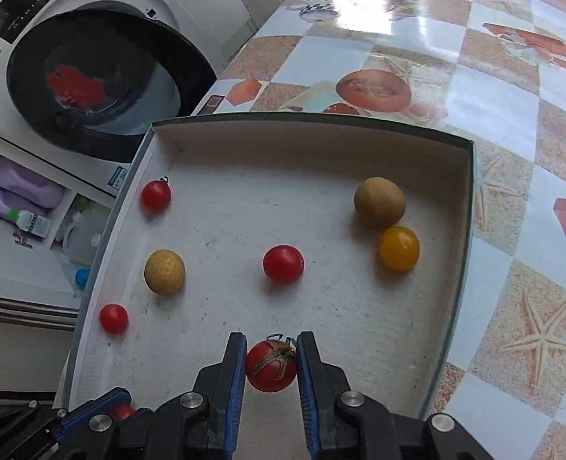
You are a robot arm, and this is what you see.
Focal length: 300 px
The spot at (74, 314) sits 45.9 cm from the camera.
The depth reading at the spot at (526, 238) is 12.3 cm.
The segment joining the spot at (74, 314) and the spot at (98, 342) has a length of 38.1 cm.
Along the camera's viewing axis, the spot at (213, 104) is 23.8 cm out.
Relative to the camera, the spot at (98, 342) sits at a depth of 18.6 cm.
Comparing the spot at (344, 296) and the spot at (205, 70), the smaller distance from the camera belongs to the spot at (344, 296).
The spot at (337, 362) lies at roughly 13.6 cm from the camera.
